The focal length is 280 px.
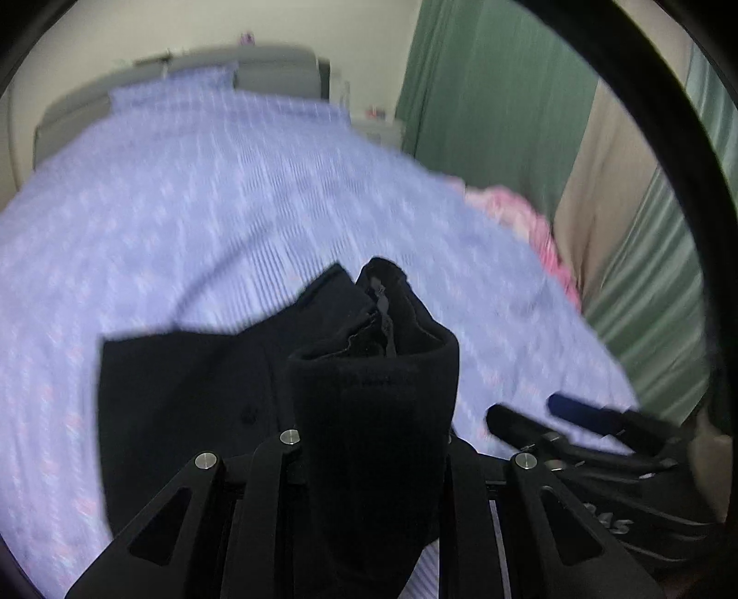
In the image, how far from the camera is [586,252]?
2.937ft

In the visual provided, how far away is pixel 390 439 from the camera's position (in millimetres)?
63

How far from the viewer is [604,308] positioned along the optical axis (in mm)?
793

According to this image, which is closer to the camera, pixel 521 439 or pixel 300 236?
pixel 521 439

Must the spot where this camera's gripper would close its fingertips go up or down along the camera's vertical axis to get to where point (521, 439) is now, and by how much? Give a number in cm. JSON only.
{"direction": "down", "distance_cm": 3.7}

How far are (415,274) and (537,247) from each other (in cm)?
73.9

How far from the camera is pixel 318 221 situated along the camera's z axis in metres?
0.41

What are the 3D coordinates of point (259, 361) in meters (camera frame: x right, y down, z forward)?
(-0.099, 0.043, 0.246)

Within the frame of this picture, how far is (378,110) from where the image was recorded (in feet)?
5.43

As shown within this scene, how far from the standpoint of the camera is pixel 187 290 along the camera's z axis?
28.3 cm

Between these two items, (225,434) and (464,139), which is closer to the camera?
(225,434)

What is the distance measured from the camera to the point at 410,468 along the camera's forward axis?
0.210 ft

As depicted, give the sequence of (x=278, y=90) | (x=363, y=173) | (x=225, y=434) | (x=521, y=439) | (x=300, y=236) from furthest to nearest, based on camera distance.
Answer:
(x=278, y=90)
(x=363, y=173)
(x=300, y=236)
(x=225, y=434)
(x=521, y=439)

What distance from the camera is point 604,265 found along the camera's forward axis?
0.81 meters

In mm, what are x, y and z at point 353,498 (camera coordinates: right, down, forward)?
(-4, 49, 64)

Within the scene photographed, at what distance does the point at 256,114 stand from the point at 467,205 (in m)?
0.94

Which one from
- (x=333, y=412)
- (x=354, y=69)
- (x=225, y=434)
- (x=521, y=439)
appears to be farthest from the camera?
(x=354, y=69)

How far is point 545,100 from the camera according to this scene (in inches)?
30.19

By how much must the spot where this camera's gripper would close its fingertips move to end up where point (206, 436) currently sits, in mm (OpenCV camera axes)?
(-129, 63, 57)

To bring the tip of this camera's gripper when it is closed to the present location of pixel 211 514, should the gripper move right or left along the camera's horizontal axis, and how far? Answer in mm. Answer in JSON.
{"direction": "left", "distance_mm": 36}

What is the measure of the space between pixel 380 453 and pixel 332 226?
1.272ft

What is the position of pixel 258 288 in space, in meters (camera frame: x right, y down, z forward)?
(-0.124, -0.030, 0.308)

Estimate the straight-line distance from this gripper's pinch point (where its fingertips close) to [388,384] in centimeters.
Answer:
7.1

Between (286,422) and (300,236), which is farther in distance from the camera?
(300,236)

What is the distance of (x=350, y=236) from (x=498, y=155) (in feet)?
3.67

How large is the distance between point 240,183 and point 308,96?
1203 millimetres

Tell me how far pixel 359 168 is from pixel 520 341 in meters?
0.49
